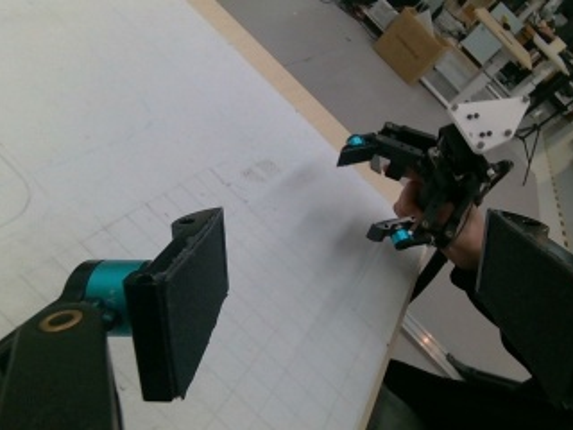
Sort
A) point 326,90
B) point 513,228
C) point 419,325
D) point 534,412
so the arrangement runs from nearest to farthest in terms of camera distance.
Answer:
point 513,228 < point 534,412 < point 419,325 < point 326,90

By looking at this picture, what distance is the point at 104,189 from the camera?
0.991 feet

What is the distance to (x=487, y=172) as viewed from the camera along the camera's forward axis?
1.111 feet

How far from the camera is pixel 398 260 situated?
45.7 cm

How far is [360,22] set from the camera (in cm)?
309.1

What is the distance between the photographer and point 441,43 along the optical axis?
271.3 centimetres

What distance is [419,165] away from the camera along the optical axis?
0.382m

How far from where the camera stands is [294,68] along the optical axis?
200.6 cm

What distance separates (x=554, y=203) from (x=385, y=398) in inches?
146.93

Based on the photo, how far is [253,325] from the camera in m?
0.304

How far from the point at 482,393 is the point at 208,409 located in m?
0.294

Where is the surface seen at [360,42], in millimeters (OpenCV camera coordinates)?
(556, -1284, 2845)

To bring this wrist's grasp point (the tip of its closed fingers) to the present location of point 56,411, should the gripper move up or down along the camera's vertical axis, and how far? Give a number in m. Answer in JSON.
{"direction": "down", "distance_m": 0.017}

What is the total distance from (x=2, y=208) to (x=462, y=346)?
1.707 m

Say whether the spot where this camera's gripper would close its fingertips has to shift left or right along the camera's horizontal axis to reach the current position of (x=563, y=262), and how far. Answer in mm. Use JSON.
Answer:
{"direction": "right", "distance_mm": 34}

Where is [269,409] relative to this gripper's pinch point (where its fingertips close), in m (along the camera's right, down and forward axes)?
(-0.030, 0.129, 0.160)

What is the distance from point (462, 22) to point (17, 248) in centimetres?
442.1

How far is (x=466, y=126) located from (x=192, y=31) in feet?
1.165

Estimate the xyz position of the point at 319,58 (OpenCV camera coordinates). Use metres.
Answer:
(0.198, -0.917, 2.262)

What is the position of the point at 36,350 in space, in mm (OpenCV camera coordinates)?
(-37, 20, 60)

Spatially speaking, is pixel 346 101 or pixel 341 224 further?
pixel 346 101

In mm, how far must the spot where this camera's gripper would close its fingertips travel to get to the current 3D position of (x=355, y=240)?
328

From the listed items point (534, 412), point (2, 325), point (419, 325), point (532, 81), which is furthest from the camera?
point (532, 81)

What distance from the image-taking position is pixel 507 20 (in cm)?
361.4

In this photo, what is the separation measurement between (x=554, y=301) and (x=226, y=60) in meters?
0.494

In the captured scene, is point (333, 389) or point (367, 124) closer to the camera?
point (333, 389)

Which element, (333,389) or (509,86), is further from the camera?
(509,86)
